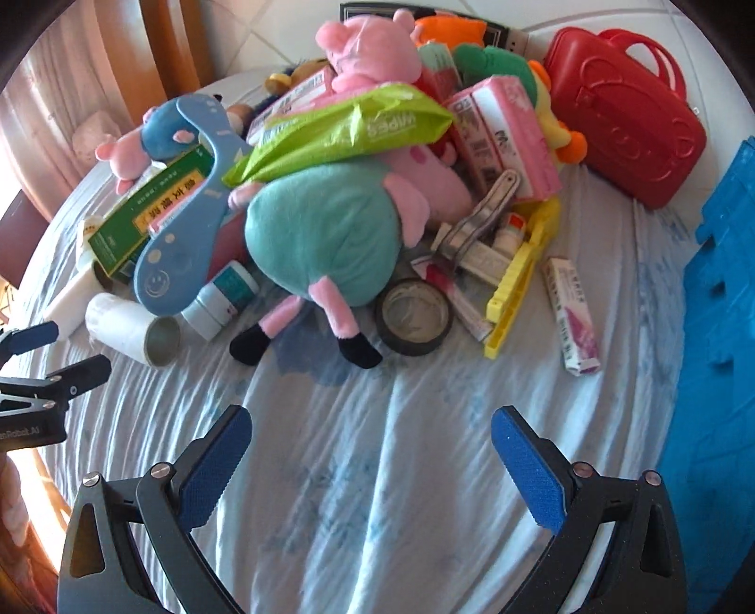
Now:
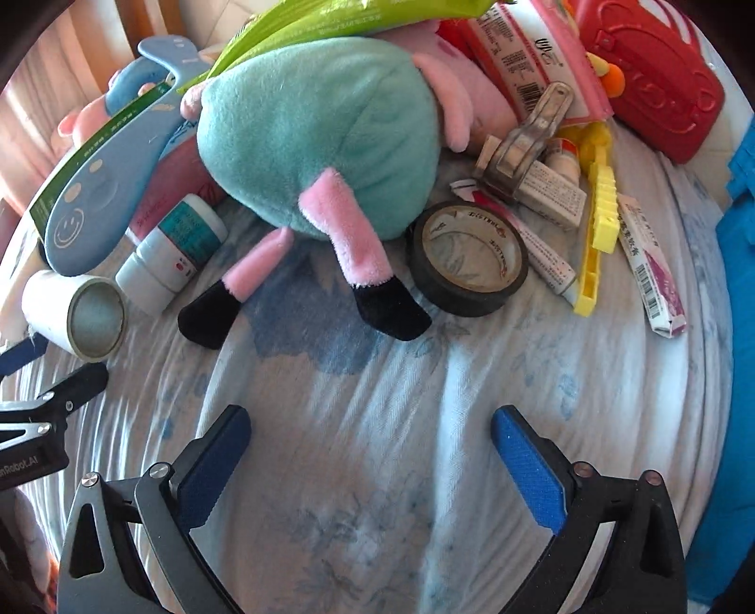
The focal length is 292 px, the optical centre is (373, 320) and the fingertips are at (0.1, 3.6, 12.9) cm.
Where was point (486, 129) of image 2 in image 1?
[442, 217]
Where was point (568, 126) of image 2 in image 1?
[519, 203]
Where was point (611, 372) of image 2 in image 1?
[519, 398]
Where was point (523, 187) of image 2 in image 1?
[462, 264]
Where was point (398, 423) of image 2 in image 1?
[360, 417]
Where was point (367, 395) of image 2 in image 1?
[344, 399]
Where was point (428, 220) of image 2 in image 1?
[388, 293]
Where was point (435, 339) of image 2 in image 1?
[387, 368]
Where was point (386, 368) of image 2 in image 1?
[356, 384]
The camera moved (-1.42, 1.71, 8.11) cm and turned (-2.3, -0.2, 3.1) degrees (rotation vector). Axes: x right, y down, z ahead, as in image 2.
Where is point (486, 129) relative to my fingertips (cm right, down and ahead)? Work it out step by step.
In image 1: (442, 217)
Lens distortion: too large to triangulate
Estimated depth ≈ 13.0 cm
Right of the camera ≈ 6.4 cm
Down from the camera ≈ -10.8 cm
From the fingertips = (right, down, depth) − fingertips = (6.4, -10.8, 13.0) − (0.1, 3.6, 12.9) = (6.3, -14.4, 0.1) cm
Would closing now pinch that exact spot? no
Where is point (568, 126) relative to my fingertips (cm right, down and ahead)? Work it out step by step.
In image 1: (519, 203)
Lens distortion: too large to triangulate
Estimated depth ≈ 14.2 cm
Right of the camera ≈ 14.4 cm
Down from the camera ≈ -14.3 cm
From the fingertips = (right, down, depth) − fingertips = (14.4, -14.3, 14.2) − (0.1, 3.6, 12.9) = (14.3, -17.9, 1.3) cm
Would closing now pinch that exact spot? no
